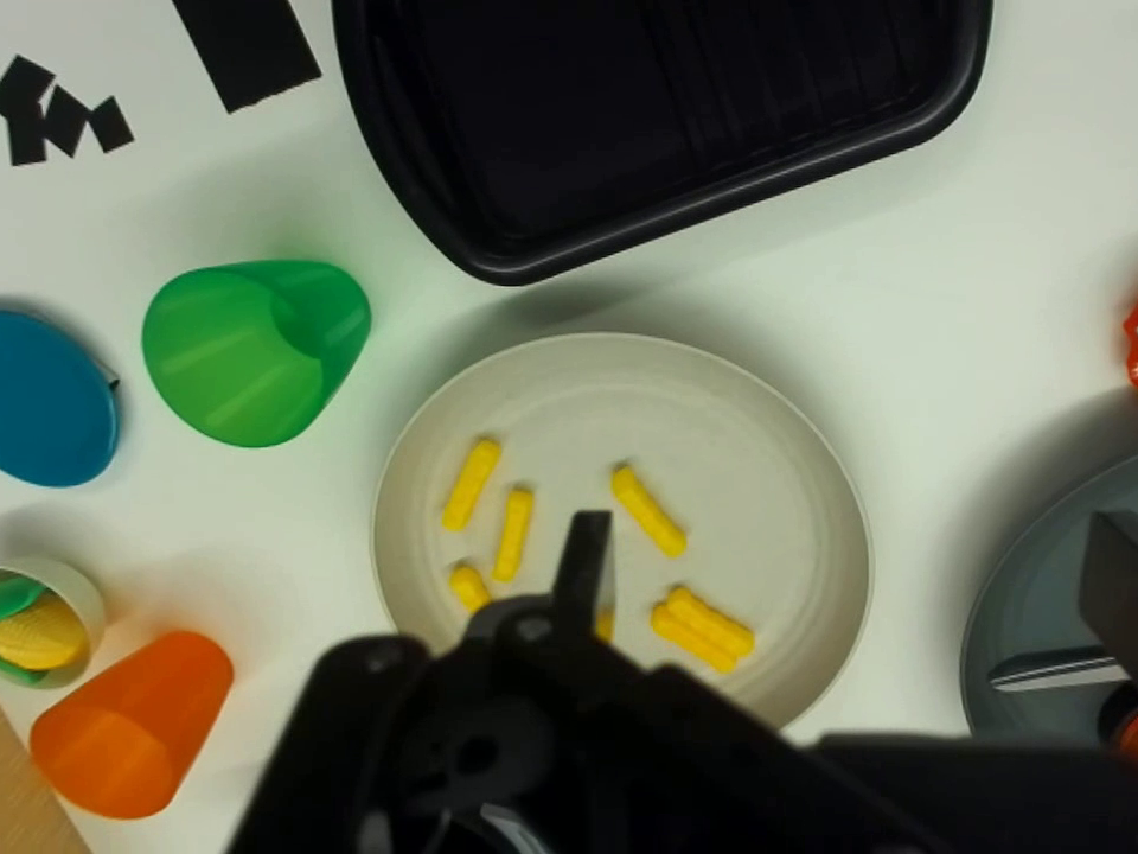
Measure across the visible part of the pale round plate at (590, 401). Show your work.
Physical size: about 23.9 cm
Opposite edges: (389, 462), (869, 565)
Apparent size = sqrt((869 - 389)^2 + (565 - 462)^2) = 491 px
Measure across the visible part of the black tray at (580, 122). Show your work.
Physical size: about 22.6 cm
Opposite edges: (368, 142), (919, 142)
Apparent size = 919 - 368 = 551 px
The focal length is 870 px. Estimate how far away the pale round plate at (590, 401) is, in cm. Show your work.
Distance = focal length * physical size / apparent size = 870 * 23.9 / 491 = 42.3 cm
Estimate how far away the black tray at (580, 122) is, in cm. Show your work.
Distance = focal length * physical size / apparent size = 870 * 22.6 / 551 = 35.7 cm
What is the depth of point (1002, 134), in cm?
36.7
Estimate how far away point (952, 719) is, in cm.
48.8
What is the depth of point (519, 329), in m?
0.422
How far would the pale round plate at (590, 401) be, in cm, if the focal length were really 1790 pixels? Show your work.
Distance = focal length * physical size / apparent size = 1790 * 23.9 / 491 = 87.1 cm
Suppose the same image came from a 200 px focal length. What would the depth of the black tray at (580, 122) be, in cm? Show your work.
Distance = focal length * physical size / apparent size = 200 * 22.6 / 551 = 8.2 cm
